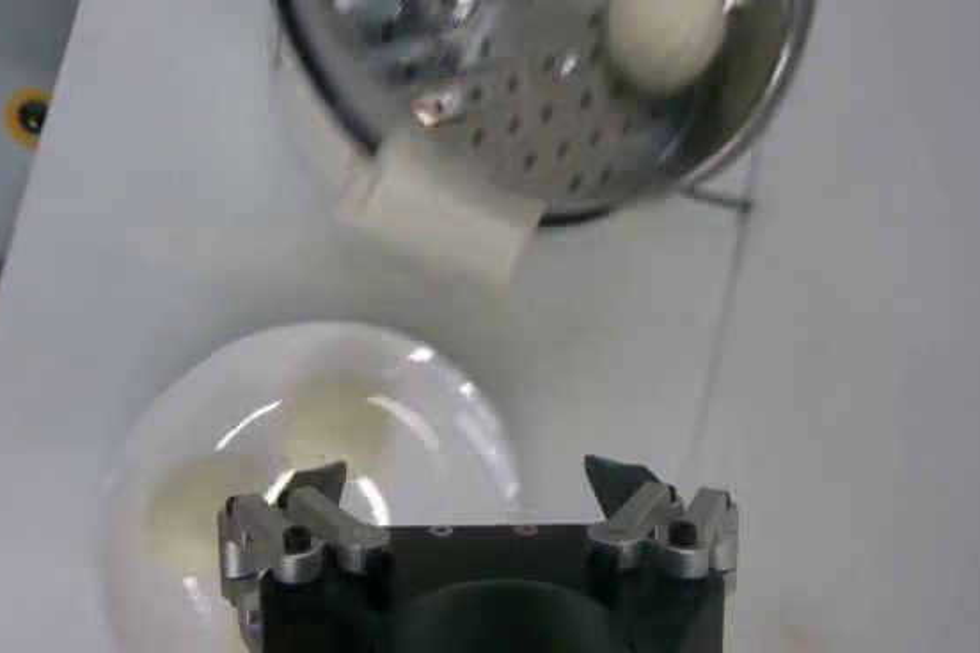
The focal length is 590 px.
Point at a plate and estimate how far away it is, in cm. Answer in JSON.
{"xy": [322, 393], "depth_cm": 44.6}
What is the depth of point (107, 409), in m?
0.406
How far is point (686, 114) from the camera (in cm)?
36.9
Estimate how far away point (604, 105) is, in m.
0.362
